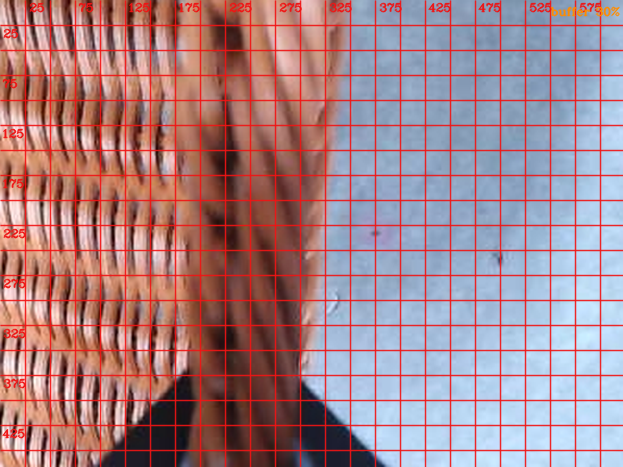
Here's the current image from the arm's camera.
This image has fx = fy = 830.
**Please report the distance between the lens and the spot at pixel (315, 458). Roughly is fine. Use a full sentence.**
The distance between the lens and the spot at pixel (315, 458) is 99 mm.

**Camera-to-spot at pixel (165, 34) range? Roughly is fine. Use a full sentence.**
In this image, the depth of the spot at pixel (165, 34) is roughly 161 mm.

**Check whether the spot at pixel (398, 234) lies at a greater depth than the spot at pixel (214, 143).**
Yes

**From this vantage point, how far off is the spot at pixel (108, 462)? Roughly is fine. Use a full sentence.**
The camera depth at the spot at pixel (108, 462) is 95 mm.

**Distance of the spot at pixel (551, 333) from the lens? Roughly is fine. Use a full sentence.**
The spot at pixel (551, 333) has a depth from the camera of 274 mm.

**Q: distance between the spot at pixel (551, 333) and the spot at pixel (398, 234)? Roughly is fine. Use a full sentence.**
The distance from the spot at pixel (551, 333) to the spot at pixel (398, 234) is 58 mm.

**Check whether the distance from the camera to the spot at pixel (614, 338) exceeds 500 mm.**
No

